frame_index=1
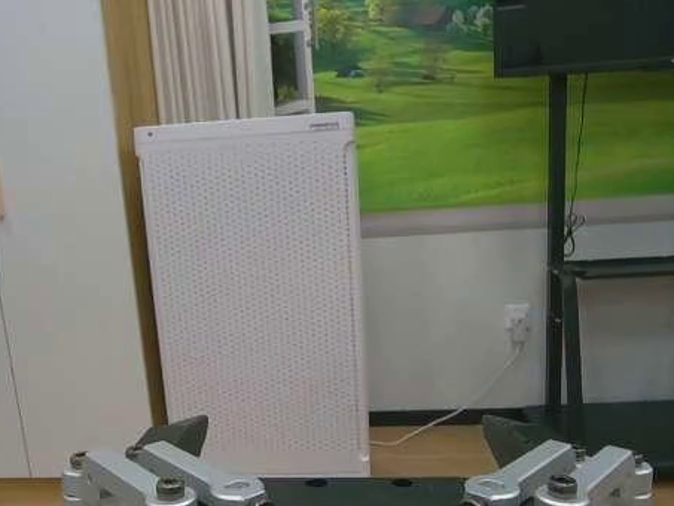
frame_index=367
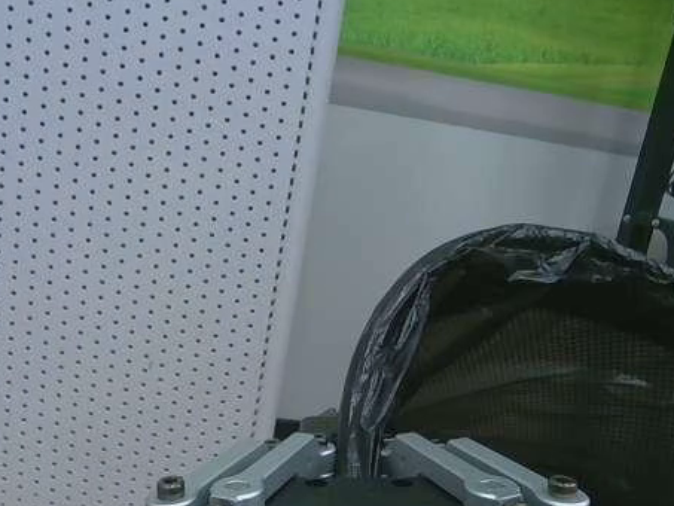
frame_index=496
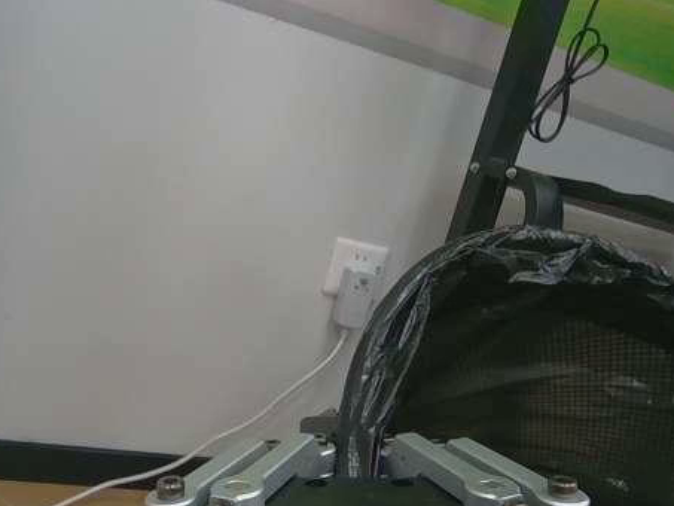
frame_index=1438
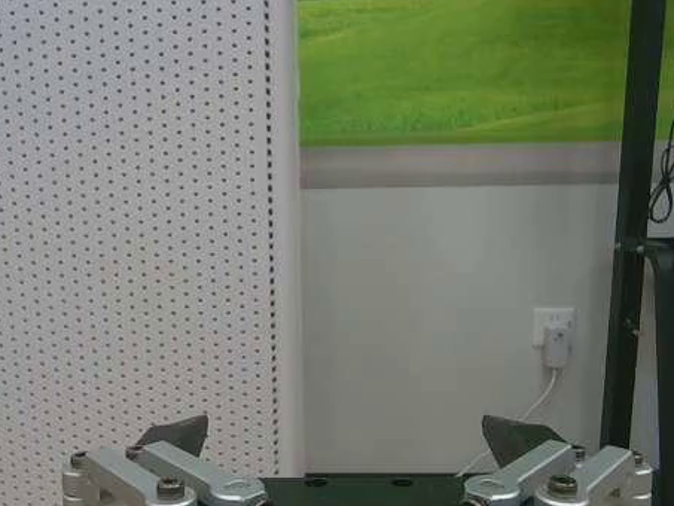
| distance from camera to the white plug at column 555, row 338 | 1.21 metres |
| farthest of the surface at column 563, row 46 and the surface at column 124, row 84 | the surface at column 563, row 46 |
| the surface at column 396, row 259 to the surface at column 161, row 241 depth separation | 0.53 metres |
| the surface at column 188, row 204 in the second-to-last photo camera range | 0.77 metres |
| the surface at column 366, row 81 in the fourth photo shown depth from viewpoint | 1.19 metres |
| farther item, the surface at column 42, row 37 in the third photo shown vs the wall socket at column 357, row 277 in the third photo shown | the wall socket at column 357, row 277 in the third photo shown |
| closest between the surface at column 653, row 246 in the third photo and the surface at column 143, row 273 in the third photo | the surface at column 143, row 273 in the third photo |
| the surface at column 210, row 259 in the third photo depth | 0.80 metres |
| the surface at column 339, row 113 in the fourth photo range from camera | 1.20 metres |
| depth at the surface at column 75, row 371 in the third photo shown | 0.78 metres |
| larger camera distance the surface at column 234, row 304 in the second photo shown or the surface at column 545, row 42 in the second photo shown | the surface at column 545, row 42 in the second photo shown |
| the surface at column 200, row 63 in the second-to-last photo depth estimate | 0.74 metres |
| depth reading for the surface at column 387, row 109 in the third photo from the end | 1.09 metres |
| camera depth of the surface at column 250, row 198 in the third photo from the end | 0.58 metres |
